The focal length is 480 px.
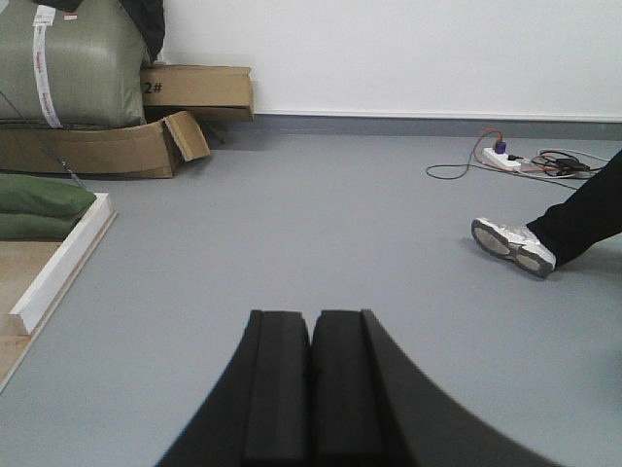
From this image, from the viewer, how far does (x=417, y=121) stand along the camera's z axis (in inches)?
102.04

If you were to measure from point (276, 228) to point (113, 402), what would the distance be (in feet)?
2.796

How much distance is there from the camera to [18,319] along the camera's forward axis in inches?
50.82

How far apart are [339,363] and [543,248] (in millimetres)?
1638

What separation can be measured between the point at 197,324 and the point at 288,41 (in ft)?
5.072

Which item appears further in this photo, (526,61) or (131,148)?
(526,61)

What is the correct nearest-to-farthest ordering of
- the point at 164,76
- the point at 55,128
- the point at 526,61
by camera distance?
the point at 55,128
the point at 164,76
the point at 526,61

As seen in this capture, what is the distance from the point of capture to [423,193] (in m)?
2.079

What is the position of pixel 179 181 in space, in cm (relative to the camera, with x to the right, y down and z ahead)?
(-58.0, -16.0, 214.6)

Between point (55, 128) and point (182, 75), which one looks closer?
point (55, 128)

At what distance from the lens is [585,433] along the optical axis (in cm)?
110.1

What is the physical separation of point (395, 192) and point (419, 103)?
70.5 centimetres

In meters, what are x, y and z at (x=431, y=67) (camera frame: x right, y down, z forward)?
(0.612, -0.751, 2.425)

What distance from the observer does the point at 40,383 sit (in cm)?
119.8

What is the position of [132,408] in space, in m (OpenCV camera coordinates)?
(-0.416, 0.449, 1.142)

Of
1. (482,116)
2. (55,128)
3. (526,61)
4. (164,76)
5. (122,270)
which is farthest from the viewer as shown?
(482,116)

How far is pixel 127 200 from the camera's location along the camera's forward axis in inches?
78.20

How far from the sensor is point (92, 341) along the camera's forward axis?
1321mm

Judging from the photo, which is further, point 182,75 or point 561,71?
point 561,71

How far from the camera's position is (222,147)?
248.1 centimetres

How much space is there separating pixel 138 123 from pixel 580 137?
7.419ft

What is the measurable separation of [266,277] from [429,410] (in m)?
1.495

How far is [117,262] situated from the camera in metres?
1.629
